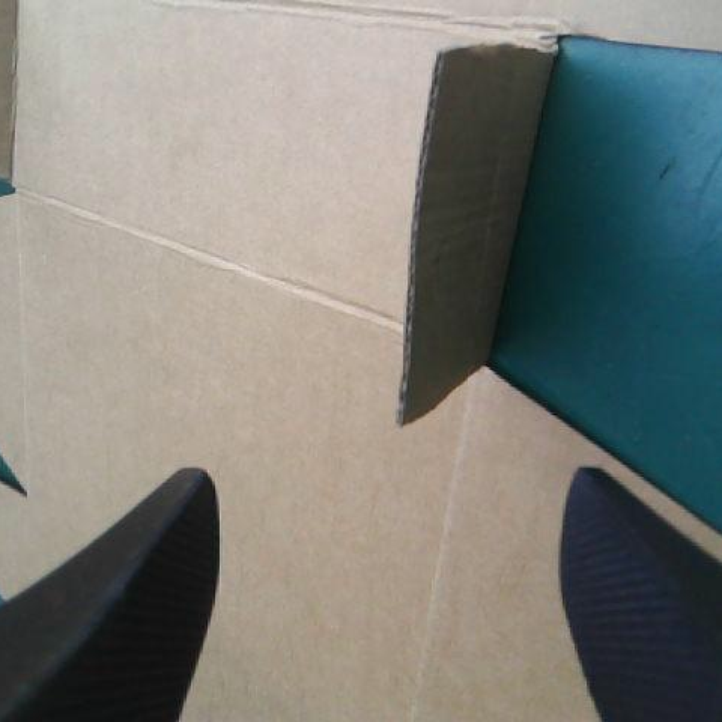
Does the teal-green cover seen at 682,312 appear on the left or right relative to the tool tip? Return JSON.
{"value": "right"}

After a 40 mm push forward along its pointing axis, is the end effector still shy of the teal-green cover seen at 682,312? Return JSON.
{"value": true}

